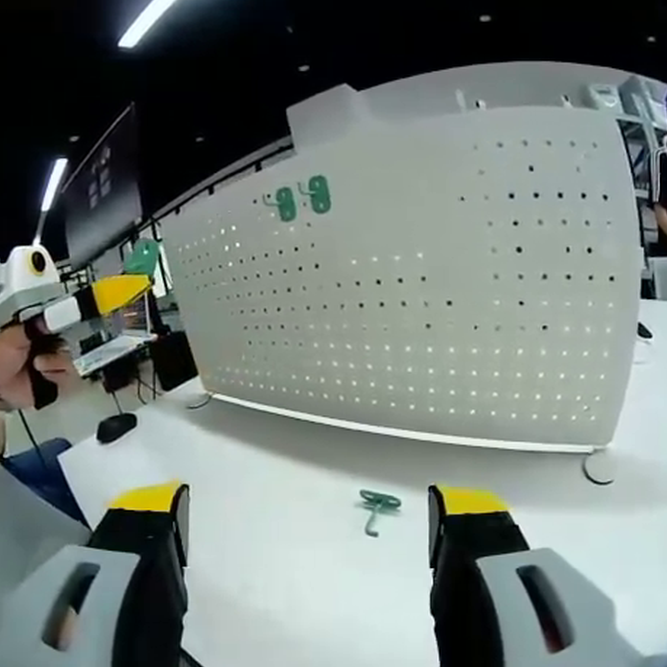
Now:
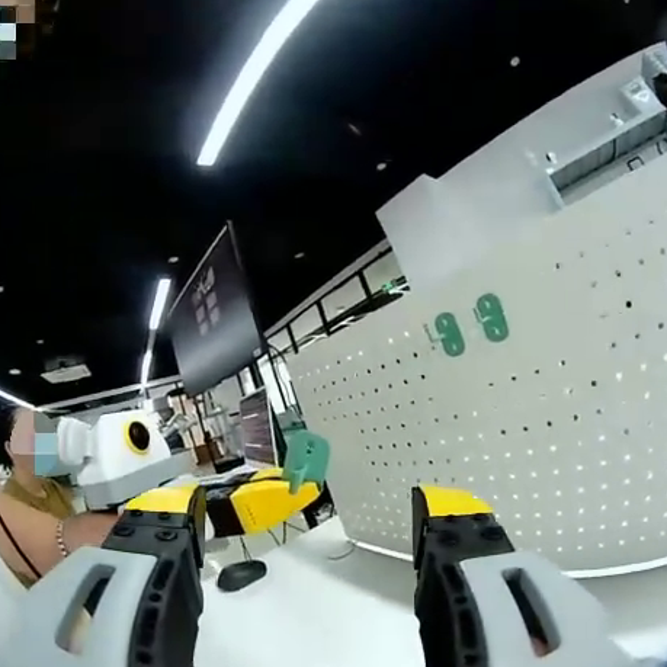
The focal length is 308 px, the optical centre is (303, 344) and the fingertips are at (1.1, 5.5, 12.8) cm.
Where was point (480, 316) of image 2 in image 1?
[308, 190]
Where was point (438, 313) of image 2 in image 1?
[280, 187]
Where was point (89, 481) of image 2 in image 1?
[0, 301]
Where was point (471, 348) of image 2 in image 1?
[301, 215]
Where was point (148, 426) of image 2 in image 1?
[45, 255]
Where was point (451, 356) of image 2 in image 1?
[284, 222]
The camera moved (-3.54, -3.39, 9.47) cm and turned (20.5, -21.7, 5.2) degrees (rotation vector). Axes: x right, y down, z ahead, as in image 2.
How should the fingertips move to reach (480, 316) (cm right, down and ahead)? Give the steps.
Match in image 1: (308, 190)
Lens distortion: too large to triangulate
Depth: about 25.4 cm
Right of the camera: about 16.6 cm
Down from the camera: about -2.7 cm
Offset = (right, down, depth) - fingertips = (16.6, -2.7, 25.4) - (1.1, 5.5, 12.8) = (15.5, -8.2, 12.6) cm
Is that point where the fingertips would close? no
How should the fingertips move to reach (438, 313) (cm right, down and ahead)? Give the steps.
Match in image 1: (280, 187)
Lens distortion: too large to triangulate
Depth: about 29.2 cm
Right of the camera: about 13.7 cm
Down from the camera: about -3.2 cm
Offset = (right, down, depth) - fingertips = (13.7, -3.2, 29.2) - (1.1, 5.5, 12.8) = (12.6, -8.7, 16.4) cm
Is that point where the fingertips would close? no
